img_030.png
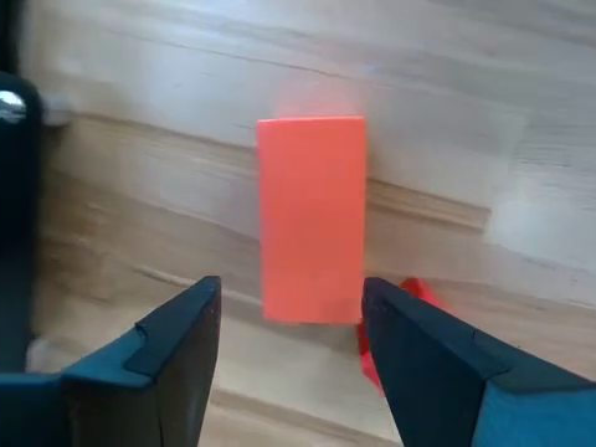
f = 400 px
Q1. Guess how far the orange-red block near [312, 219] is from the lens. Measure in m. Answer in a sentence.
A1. From the lens, the orange-red block near [312, 219] is about 0.110 m away.

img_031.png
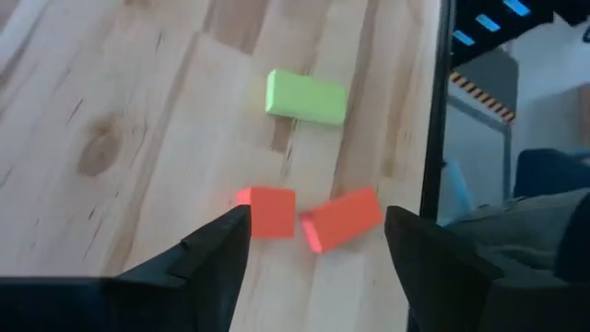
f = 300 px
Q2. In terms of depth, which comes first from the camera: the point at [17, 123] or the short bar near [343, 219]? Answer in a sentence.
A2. Depth-wise, of the point at [17, 123] and the short bar near [343, 219], the nearer is the point at [17, 123].

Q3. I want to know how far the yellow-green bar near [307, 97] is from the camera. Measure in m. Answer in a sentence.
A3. Seen from the camera, the yellow-green bar near [307, 97] lies at a depth of 0.221 m.

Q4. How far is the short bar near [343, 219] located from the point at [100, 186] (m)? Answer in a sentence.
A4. The point at [100, 186] lies at a distance from the short bar near [343, 219] of about 0.153 m.

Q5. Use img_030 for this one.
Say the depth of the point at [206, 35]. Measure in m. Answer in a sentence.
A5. The range from the camera to the point at [206, 35] is 0.125 m.

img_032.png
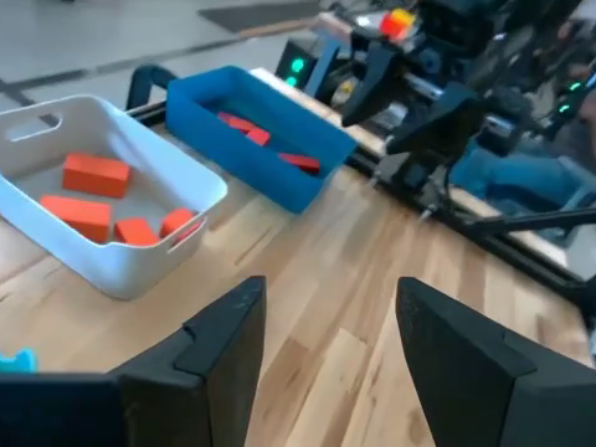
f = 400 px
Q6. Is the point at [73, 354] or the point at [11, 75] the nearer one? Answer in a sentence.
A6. Between the point at [73, 354] and the point at [11, 75], the one closer to the camera is the point at [73, 354].

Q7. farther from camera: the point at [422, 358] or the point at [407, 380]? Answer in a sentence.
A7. Measured from the camera, the farther of the point at [422, 358] and the point at [407, 380] is the point at [407, 380].

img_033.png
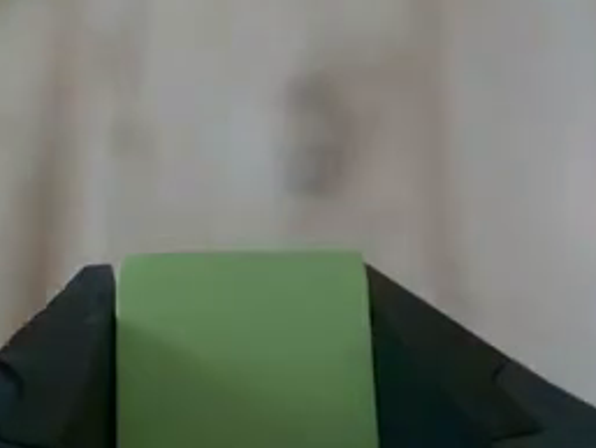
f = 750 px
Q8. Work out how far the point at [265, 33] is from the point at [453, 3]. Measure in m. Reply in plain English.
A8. Straight-line distance, the point at [265, 33] to the point at [453, 3]: 0.049 m.

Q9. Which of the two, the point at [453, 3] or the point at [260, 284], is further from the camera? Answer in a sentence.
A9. Between the point at [453, 3] and the point at [260, 284], the one lying at greater depth is the point at [453, 3].

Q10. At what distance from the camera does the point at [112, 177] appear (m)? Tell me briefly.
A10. The depth of the point at [112, 177] is 0.189 m.

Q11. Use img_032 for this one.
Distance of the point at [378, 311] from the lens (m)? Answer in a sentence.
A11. The camera sees the point at [378, 311] at a depth of 0.480 m.

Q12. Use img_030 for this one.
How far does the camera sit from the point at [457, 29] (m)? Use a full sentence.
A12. The distance between the camera and the point at [457, 29] comes out to 0.120 m.

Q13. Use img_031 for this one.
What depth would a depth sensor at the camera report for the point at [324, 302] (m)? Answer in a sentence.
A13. Looking through the camera, the point at [324, 302] is about 0.214 m away.

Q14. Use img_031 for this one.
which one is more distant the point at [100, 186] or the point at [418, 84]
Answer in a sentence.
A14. Of the point at [100, 186] and the point at [418, 84], the one sitting further away is the point at [418, 84].

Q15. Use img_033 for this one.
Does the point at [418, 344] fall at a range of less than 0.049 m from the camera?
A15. No.

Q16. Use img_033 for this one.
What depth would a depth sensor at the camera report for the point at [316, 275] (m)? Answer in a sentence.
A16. The point at [316, 275] has a depth from the camera of 0.090 m.

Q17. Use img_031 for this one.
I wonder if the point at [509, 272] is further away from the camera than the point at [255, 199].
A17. No.

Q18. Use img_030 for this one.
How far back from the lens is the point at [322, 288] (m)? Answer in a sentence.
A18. The distance between the lens and the point at [322, 288] is 0.113 m.

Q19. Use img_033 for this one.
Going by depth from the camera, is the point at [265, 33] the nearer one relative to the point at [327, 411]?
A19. No.

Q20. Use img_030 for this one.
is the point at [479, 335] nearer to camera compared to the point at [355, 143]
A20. Yes.

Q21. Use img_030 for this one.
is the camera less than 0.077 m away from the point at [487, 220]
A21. No.

